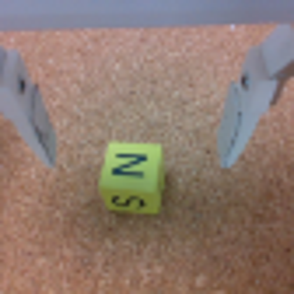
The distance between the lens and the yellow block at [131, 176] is 22.2 cm.
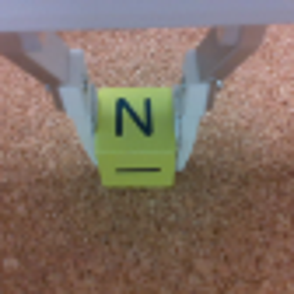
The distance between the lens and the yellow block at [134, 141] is 16.3 cm.
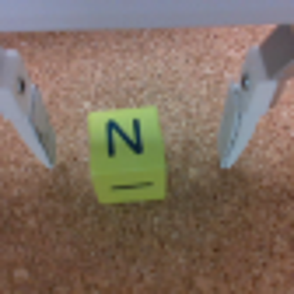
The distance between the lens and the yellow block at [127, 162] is 16.5 cm.
